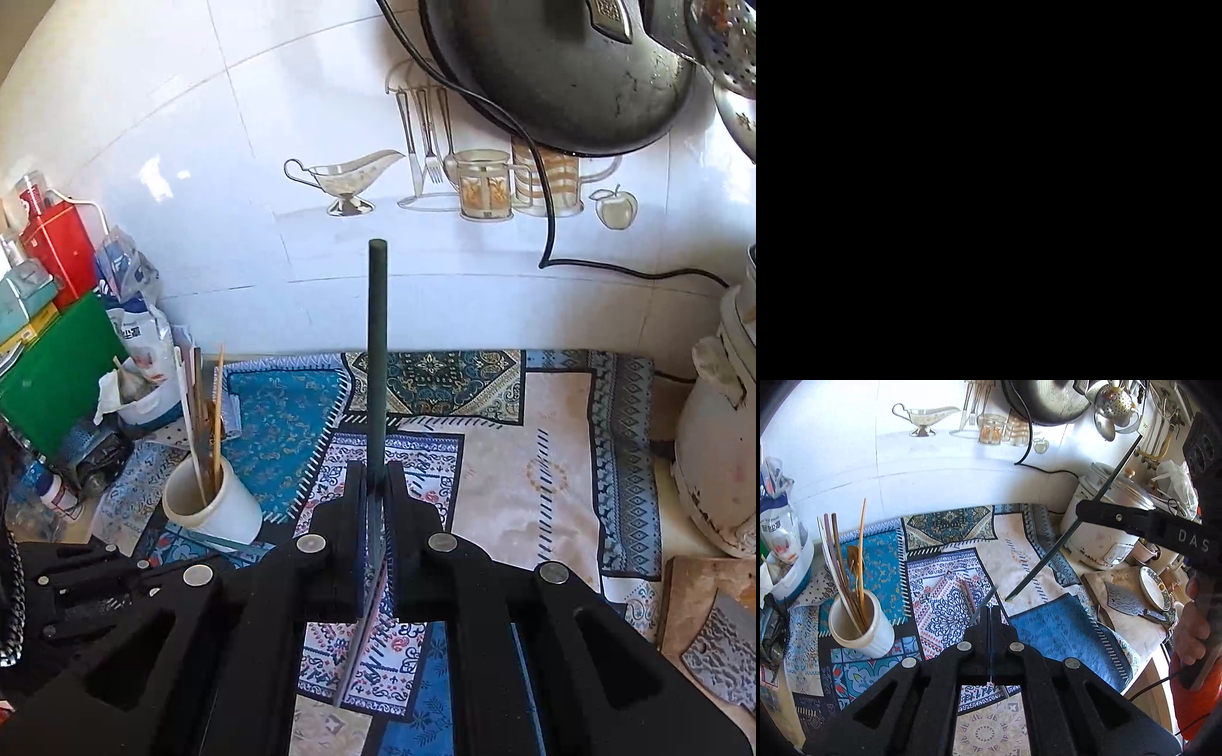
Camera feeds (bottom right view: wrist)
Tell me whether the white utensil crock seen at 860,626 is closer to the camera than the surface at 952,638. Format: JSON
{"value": true}
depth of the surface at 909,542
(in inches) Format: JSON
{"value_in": 16.4}
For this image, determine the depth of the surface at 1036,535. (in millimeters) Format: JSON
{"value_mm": 508}
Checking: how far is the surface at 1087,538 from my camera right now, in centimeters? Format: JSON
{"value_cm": 43.0}
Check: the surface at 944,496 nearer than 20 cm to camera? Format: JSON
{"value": false}
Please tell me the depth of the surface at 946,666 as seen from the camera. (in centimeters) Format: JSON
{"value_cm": 6.6}
